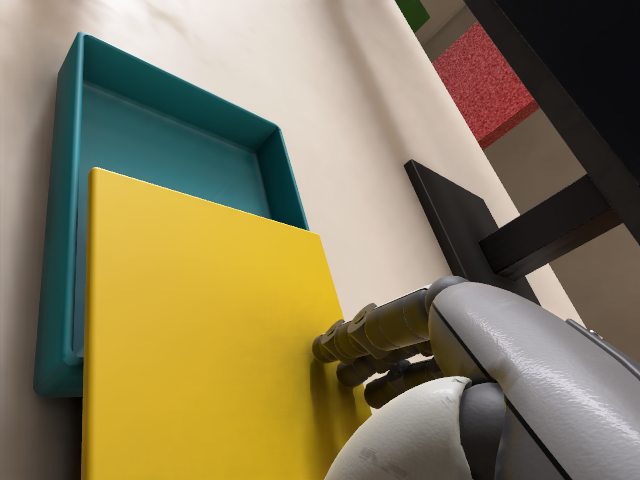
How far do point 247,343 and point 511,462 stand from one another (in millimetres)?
115

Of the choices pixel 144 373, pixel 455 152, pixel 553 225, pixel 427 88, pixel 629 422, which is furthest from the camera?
pixel 427 88

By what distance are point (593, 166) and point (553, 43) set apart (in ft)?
0.46

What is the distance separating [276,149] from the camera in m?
0.28

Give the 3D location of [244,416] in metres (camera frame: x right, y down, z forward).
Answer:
(-0.024, 0.057, 0.147)

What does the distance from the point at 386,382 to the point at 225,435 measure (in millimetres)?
66

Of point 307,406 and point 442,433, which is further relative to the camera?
point 307,406

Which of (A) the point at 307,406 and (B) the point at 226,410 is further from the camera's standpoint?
(A) the point at 307,406

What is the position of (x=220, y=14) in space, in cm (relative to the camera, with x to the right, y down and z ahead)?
(-8.3, -18.9, 38.4)

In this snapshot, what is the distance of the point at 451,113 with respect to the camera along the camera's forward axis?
31.37 inches

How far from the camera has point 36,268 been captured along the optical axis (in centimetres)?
16.5

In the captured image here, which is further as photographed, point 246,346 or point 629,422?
point 246,346

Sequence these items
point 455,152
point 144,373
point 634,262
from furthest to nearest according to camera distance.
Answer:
point 634,262 > point 455,152 > point 144,373

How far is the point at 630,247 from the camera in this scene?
2.54 meters

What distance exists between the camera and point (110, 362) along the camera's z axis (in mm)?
127

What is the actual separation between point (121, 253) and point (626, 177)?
0.41 m

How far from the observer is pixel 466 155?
0.70 meters

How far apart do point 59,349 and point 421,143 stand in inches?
20.16

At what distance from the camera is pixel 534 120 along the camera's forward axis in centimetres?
308.7

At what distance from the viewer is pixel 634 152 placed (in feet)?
1.27

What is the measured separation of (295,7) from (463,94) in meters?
1.30

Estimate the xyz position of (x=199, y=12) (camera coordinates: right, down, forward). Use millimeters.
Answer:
(-95, -179, 360)

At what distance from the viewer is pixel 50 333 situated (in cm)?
14.1
